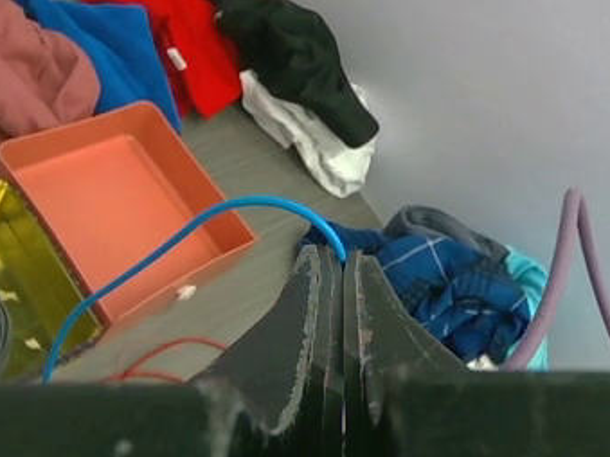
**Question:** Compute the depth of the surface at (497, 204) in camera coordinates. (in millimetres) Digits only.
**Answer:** 894

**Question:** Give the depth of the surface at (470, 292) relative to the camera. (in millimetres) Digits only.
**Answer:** 750

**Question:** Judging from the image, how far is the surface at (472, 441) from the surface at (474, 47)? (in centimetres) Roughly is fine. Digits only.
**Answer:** 87

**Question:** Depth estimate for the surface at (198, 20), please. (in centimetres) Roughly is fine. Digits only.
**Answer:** 88

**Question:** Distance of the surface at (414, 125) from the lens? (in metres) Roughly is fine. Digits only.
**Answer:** 0.94

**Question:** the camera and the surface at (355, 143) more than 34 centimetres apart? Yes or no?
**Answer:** yes

